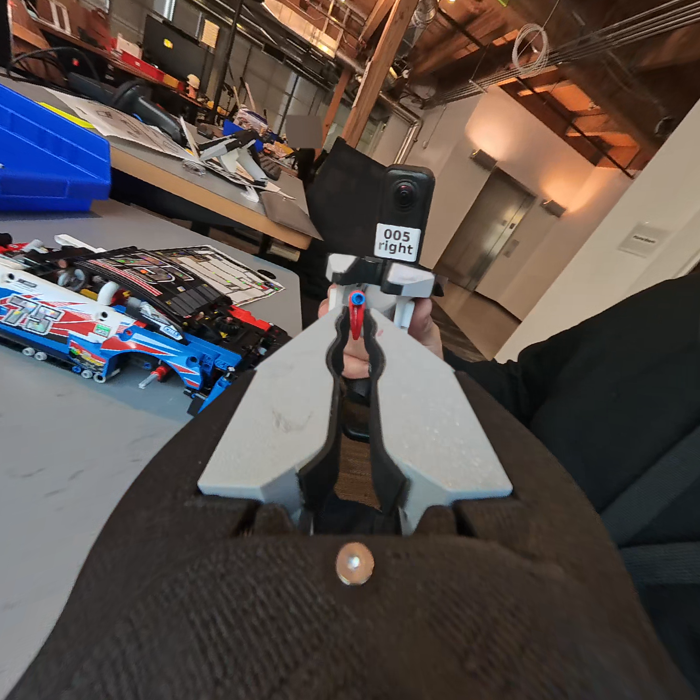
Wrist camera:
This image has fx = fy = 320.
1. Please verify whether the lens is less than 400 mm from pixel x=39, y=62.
no
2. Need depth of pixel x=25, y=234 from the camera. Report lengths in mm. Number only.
358
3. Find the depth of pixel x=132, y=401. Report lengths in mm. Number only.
246
